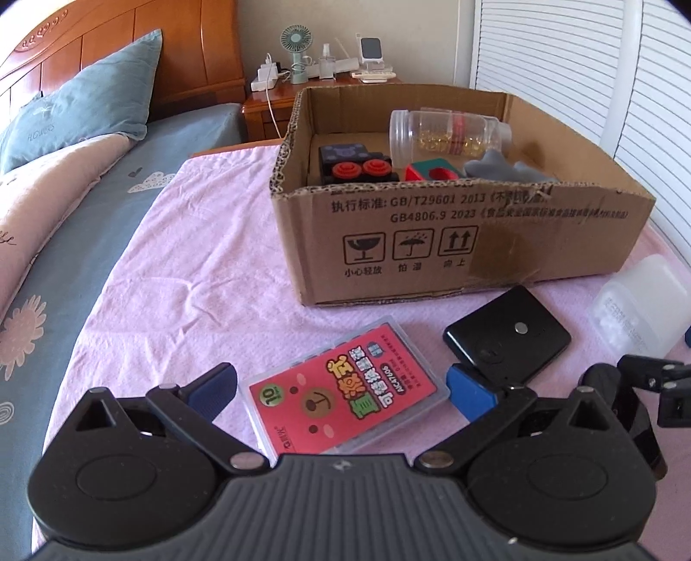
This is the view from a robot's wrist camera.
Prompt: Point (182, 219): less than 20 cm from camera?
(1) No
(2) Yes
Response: (1)

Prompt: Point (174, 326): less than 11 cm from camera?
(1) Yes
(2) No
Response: (2)

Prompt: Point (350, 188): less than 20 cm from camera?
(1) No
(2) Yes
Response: (2)

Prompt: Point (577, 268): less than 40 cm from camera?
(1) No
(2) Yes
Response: (2)

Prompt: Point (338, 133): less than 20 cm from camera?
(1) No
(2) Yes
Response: (1)

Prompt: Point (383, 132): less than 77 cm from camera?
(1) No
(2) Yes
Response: (2)

